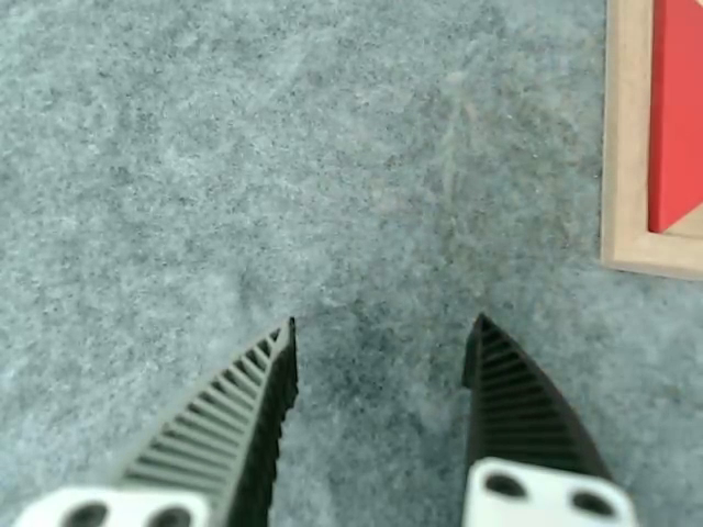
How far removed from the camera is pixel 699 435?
0.121m

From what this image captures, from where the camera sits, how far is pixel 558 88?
14.1 centimetres

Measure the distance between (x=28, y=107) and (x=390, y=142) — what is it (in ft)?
0.334

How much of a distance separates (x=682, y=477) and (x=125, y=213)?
0.154 m

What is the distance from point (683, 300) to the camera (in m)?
0.127

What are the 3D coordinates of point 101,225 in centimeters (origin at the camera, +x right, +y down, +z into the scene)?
(-6.3, -0.9, 13.3)

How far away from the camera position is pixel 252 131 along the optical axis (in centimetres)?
13.9

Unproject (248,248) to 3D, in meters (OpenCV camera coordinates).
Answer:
(-0.024, -0.003, 0.132)

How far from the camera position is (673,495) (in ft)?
0.386

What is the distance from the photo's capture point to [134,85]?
141mm

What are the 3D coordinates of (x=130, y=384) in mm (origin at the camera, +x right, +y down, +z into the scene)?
(-52, 31, 125)

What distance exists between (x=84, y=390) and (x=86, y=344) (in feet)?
0.037

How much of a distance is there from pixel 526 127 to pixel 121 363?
124mm

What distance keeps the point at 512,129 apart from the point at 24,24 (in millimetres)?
143

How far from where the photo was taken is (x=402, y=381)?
125mm

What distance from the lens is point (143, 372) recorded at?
0.125 meters

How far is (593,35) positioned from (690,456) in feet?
0.378

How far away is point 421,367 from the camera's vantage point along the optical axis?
0.412 feet
